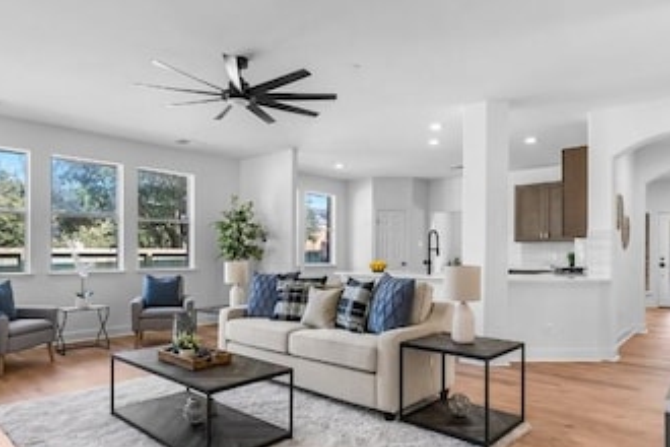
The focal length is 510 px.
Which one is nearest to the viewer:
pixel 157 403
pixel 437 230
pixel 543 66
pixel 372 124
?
pixel 157 403

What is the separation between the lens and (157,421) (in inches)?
120

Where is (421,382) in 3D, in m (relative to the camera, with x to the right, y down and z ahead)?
(0.59, 1.11, 3.48)

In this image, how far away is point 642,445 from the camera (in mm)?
2900

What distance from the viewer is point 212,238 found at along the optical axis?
767cm

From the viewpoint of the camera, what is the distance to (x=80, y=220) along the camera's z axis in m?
6.22

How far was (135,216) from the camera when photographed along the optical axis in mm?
6696

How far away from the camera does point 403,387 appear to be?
10.8 feet

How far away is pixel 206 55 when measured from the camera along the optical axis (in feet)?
12.6

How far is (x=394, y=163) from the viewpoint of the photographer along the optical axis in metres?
8.81

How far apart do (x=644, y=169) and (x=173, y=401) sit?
6416 mm

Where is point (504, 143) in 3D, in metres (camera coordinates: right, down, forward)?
(1.66, -0.77, 5.12)

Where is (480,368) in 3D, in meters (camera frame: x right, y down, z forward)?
(1.38, 1.40, 4.84)

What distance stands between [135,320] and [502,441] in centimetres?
435

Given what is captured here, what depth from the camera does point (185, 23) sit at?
3338 millimetres

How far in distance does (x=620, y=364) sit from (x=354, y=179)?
6.52 meters

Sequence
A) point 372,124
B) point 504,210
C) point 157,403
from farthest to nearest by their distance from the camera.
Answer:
point 372,124 → point 504,210 → point 157,403

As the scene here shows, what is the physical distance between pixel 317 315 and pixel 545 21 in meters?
2.59

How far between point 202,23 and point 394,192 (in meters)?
7.51

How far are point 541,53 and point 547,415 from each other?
8.56ft

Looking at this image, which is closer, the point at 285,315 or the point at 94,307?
the point at 285,315

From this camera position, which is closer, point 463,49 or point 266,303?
point 463,49

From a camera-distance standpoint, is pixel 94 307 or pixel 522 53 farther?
pixel 94 307
